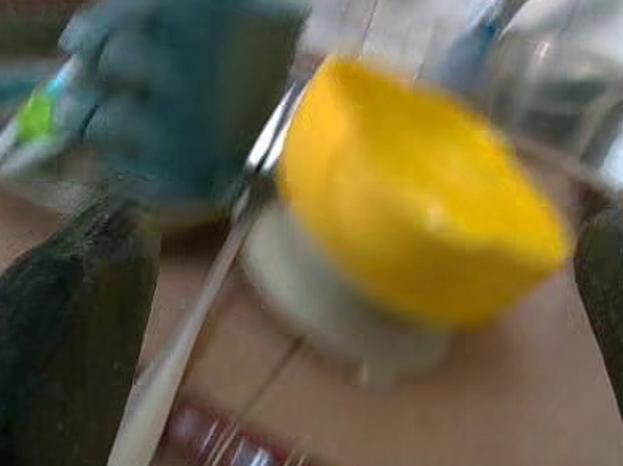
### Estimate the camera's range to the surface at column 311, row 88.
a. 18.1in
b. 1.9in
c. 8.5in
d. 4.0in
c

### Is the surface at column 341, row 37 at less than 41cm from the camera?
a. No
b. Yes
a

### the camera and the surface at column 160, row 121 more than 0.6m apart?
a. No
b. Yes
a

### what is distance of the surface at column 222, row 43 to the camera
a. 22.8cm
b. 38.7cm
a

